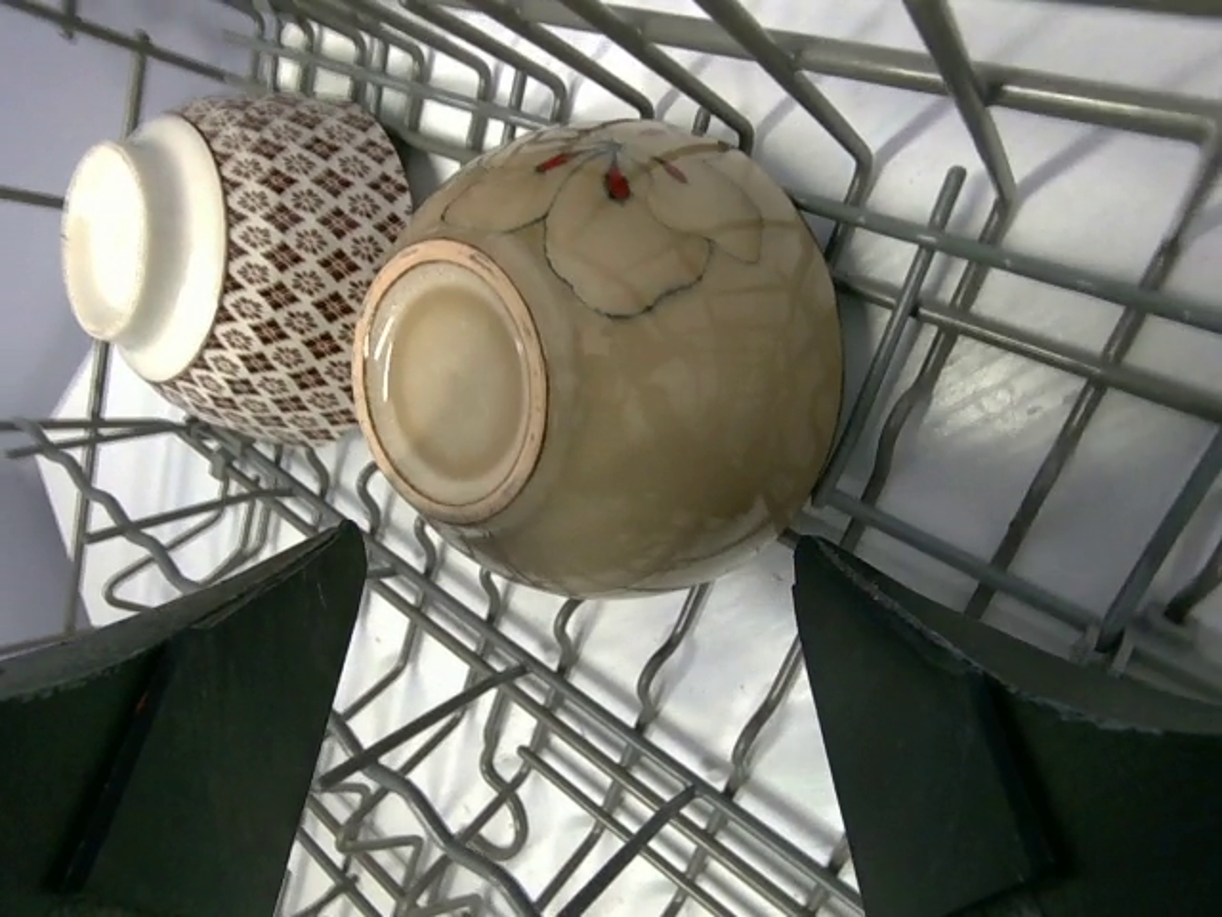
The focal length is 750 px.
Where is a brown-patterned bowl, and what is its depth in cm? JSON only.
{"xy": [231, 230], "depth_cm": 19.9}
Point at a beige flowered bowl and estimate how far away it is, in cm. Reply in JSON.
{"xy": [596, 363], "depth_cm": 12.9}
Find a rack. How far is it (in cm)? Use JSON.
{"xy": [558, 730], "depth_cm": 21.6}
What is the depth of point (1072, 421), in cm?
14.4
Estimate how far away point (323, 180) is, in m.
0.21
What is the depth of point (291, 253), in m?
0.20
